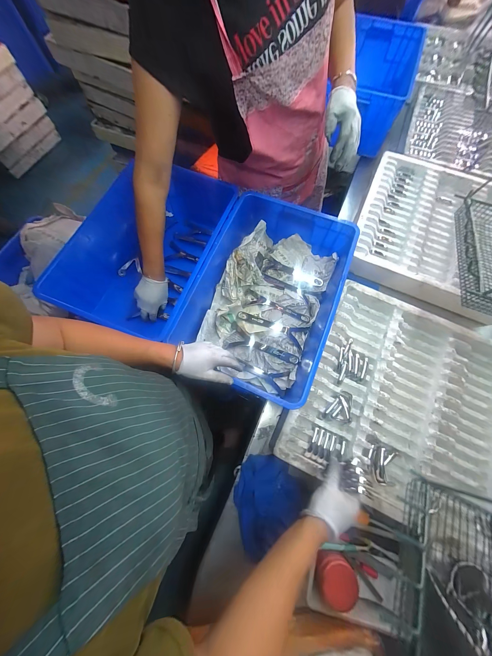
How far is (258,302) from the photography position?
66.8 cm

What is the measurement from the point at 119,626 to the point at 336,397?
56.6 centimetres

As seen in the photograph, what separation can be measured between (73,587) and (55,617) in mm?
13

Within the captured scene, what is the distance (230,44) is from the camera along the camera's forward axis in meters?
0.380

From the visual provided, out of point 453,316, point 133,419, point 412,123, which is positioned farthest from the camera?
point 412,123

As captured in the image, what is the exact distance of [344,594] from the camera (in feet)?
1.542

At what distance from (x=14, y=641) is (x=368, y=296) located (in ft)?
2.615

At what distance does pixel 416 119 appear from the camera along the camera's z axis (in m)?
0.966

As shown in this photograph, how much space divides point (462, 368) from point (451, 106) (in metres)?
1.223

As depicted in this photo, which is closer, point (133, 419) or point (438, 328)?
point (133, 419)

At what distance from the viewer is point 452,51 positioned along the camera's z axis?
3.633 ft

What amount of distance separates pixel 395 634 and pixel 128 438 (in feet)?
2.270

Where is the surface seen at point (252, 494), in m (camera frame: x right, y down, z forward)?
(0.016, 0.430, 0.569)

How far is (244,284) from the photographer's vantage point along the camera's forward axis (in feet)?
2.215

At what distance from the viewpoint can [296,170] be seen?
2.058ft

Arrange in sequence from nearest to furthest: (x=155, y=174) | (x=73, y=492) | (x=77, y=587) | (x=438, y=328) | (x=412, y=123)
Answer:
(x=77, y=587) → (x=73, y=492) → (x=155, y=174) → (x=438, y=328) → (x=412, y=123)

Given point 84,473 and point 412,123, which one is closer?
point 84,473

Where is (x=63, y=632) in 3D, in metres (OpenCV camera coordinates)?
(-0.114, 0.190, 0.138)

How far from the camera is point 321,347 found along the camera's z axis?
20.11 inches

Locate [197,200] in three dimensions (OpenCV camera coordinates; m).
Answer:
(-0.164, -0.434, 0.749)

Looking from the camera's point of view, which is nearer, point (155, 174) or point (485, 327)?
point (155, 174)

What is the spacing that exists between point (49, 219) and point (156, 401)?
0.907 m

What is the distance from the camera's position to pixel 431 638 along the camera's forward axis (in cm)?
54.8
